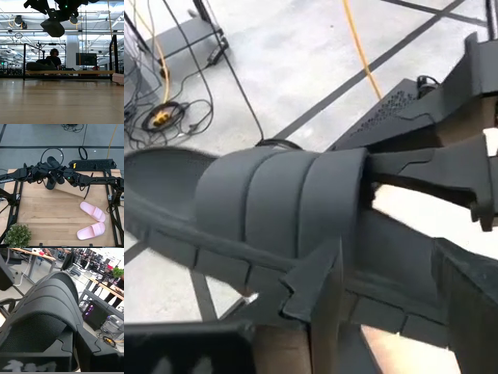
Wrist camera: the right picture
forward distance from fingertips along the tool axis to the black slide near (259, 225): 25 millimeters
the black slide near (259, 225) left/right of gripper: left
